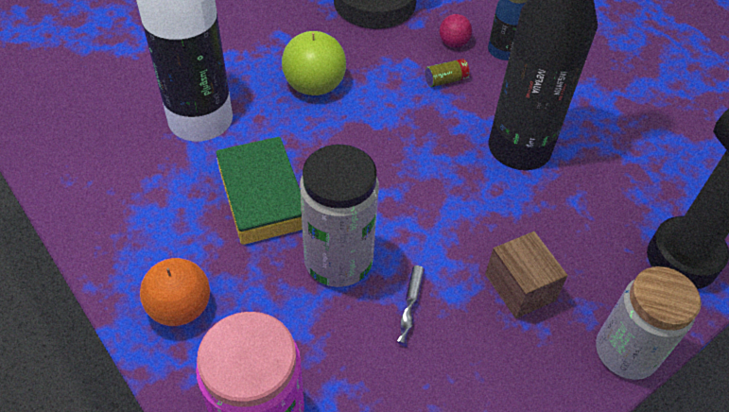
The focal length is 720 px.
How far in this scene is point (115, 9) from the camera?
3.220ft

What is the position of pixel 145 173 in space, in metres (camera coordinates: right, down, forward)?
(-0.245, -0.036, 0.809)

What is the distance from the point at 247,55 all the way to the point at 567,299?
50.4 centimetres

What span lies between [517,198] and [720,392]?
1.182 meters

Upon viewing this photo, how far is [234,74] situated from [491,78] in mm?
328

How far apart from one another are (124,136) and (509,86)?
1.450 feet

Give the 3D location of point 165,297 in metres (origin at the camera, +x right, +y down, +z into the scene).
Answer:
(-0.179, 0.082, 0.653)

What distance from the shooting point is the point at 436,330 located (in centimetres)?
70.2

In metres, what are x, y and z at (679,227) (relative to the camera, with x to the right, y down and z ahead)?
(0.316, 0.021, 0.723)

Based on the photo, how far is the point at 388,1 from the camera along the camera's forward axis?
3.144ft

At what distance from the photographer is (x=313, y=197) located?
0.626 m

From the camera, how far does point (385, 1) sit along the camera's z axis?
958 millimetres

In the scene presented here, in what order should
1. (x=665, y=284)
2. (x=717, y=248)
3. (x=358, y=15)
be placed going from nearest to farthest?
1. (x=665, y=284)
2. (x=717, y=248)
3. (x=358, y=15)

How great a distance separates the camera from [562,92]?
0.737 meters

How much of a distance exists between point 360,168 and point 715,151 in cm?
48.1

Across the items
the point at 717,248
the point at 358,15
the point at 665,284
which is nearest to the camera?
the point at 665,284

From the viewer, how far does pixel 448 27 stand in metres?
0.929

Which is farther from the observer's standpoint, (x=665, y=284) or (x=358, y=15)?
(x=358, y=15)

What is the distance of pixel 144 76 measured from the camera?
905mm

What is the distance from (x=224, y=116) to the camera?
0.837 meters

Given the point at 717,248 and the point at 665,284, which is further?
the point at 717,248

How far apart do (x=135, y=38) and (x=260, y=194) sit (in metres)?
0.339
